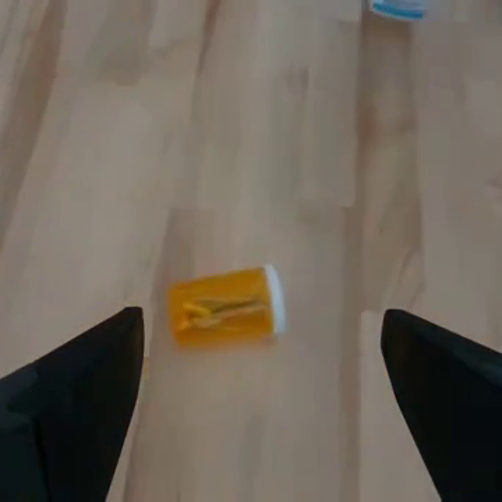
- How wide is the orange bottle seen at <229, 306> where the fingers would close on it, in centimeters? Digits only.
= 4.1
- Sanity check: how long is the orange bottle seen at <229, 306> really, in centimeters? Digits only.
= 6.9
